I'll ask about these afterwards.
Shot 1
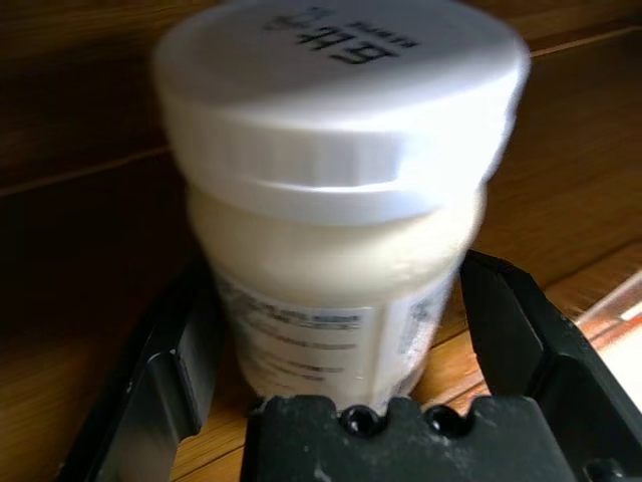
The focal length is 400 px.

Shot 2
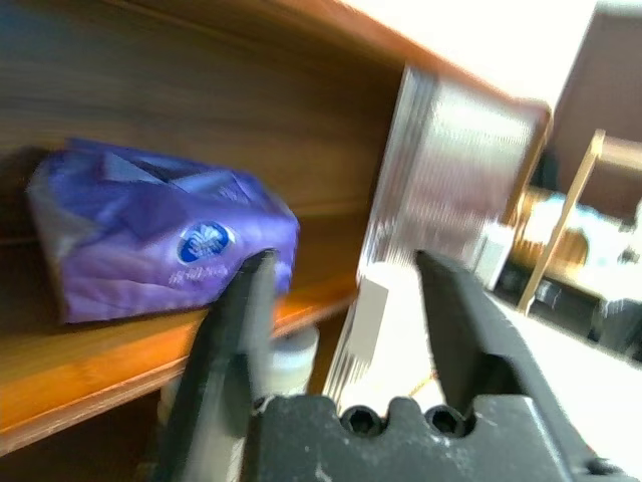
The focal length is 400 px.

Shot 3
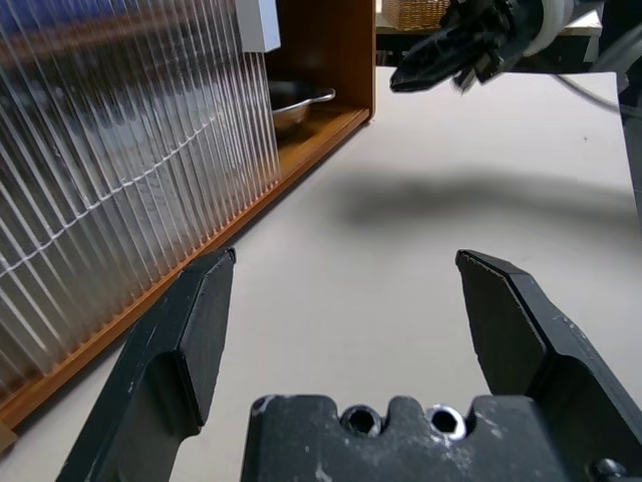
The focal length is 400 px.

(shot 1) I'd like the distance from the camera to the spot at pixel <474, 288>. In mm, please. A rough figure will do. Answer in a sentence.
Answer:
The distance from the camera to the spot at pixel <474, 288> is 92 millimeters.
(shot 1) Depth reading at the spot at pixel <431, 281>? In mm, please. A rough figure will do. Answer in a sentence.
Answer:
The image puts the spot at pixel <431, 281> at a depth of 71 millimeters.
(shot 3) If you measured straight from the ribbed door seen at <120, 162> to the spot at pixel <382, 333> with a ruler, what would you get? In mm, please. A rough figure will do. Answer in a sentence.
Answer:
The ribbed door seen at <120, 162> and the spot at pixel <382, 333> sit about 172 millimeters from each other.
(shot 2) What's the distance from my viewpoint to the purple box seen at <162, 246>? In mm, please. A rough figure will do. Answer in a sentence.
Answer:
The image puts the purple box seen at <162, 246> at a depth of 164 millimeters.
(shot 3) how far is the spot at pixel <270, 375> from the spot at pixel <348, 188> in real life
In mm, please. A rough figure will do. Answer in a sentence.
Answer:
The spot at pixel <348, 188> and the spot at pixel <270, 375> sit about 216 millimeters from each other.
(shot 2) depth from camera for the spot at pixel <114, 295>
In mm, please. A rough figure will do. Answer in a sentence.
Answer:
Looking through the camera, the spot at pixel <114, 295> is about 163 millimeters away.
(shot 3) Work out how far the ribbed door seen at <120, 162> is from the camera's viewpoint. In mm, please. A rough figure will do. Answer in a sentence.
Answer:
The ribbed door seen at <120, 162> is at a depth of 208 millimeters.
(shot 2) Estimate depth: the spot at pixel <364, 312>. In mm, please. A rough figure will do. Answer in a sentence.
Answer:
The spot at pixel <364, 312> sits 235 millimeters from the camera.
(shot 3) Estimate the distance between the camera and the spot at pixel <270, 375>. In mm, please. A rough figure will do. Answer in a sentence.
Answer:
From the lens, the spot at pixel <270, 375> is about 208 millimeters away.
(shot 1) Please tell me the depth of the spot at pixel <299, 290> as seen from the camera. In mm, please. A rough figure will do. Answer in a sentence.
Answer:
From the lens, the spot at pixel <299, 290> is about 65 millimeters away.
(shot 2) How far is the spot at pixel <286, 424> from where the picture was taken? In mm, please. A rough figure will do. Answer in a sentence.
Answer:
The distance from the camera to the spot at pixel <286, 424> is 64 millimeters.
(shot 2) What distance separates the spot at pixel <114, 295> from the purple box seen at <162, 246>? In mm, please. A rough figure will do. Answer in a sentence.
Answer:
The distance of the spot at pixel <114, 295> from the purple box seen at <162, 246> is about 28 millimeters.
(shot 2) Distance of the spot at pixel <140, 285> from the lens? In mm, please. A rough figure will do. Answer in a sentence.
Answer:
Relative to the camera, the spot at pixel <140, 285> sits at a depth of 166 millimeters.
